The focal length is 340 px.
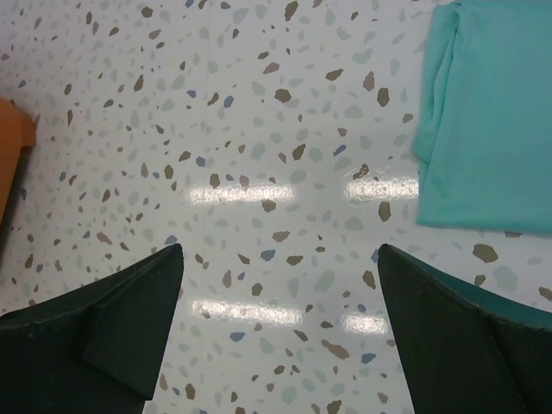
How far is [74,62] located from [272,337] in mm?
500

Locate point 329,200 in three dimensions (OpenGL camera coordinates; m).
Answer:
(0.050, 0.013, -0.364)

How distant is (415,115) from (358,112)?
0.057 metres

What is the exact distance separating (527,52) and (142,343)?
357mm

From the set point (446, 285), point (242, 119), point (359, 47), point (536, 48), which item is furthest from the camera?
point (242, 119)

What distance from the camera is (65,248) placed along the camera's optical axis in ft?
1.631

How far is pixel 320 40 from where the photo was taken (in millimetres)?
379

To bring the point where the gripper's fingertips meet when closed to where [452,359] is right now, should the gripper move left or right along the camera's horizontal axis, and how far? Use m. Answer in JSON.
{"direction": "right", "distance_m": 0.044}

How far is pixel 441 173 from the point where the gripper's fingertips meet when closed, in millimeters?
225

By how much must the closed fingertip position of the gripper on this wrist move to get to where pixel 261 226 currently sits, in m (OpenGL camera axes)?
(-0.023, 0.002, -0.241)

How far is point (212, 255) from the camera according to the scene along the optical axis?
41.0 cm

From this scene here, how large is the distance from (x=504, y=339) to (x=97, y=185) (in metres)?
0.522

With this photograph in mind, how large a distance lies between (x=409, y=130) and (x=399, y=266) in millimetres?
255

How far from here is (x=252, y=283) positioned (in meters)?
0.390

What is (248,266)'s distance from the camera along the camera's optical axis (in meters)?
0.393

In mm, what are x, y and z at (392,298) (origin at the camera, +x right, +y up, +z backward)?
(42, -33, -131)

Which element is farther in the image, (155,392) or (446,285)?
(155,392)

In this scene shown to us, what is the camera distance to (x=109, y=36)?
1.613 ft

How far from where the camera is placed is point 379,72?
13.93 inches

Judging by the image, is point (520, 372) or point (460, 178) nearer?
point (520, 372)

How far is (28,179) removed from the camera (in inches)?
21.02

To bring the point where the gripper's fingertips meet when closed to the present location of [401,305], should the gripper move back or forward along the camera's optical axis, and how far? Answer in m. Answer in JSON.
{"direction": "back", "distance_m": 0.029}

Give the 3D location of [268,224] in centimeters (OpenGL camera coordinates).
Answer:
(-1.6, -1.4, -38.7)

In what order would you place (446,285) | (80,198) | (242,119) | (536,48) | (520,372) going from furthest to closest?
(80,198) > (242,119) > (536,48) > (446,285) > (520,372)

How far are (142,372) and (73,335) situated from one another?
0.139ft

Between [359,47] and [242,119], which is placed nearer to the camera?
[359,47]

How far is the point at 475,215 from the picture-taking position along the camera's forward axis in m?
0.302
